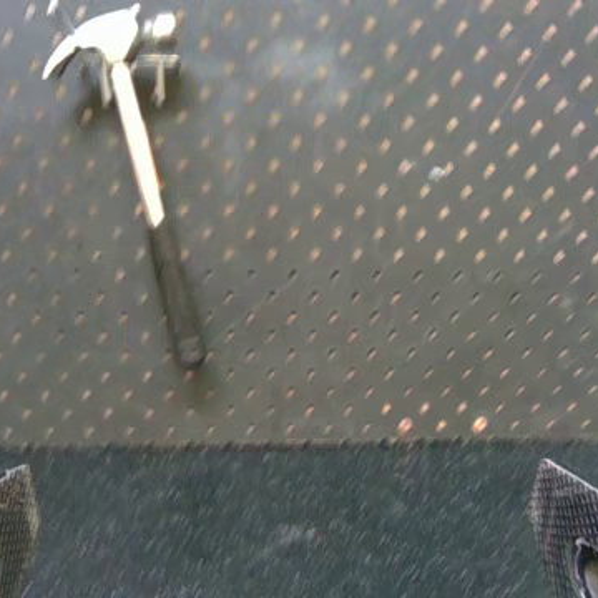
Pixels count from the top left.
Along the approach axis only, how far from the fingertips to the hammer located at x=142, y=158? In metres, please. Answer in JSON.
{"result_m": 0.220}
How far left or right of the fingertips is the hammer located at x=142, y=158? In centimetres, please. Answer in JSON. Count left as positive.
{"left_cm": 8.1}
